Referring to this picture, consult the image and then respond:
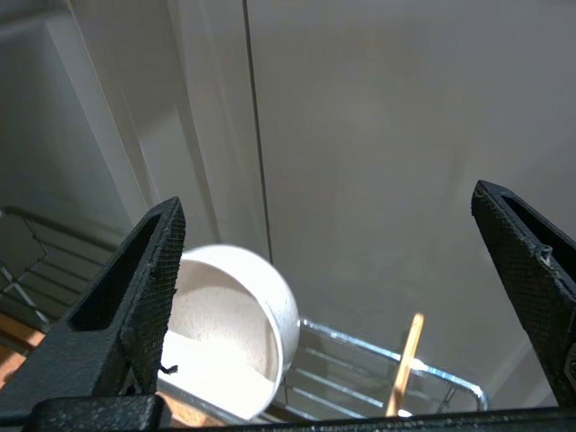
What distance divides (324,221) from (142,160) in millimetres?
167

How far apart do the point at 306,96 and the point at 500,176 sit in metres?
0.145

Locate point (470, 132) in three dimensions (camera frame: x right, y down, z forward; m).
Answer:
(0.117, -0.054, 0.245)

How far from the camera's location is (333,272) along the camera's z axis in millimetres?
403

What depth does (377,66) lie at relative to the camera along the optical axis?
0.246m

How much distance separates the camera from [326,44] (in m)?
0.252

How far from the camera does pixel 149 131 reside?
33.4cm

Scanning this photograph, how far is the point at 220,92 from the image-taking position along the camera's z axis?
12.61 inches

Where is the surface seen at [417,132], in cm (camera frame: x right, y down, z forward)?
(8.7, -5.6, 26.2)

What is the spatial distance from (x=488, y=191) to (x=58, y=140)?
1.065 ft

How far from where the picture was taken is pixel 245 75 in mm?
297

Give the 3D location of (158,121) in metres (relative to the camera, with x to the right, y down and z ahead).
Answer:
(-0.109, -0.080, 0.337)

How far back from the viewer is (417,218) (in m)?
0.308

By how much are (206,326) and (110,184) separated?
141 millimetres

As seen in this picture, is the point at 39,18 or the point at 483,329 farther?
the point at 483,329

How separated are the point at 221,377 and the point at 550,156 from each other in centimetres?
26.4

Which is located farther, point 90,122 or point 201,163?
point 201,163

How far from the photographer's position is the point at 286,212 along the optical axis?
37.8 centimetres

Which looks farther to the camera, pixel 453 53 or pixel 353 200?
pixel 353 200

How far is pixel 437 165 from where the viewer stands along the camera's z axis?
0.889 feet

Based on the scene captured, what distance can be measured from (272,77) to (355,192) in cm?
11.0
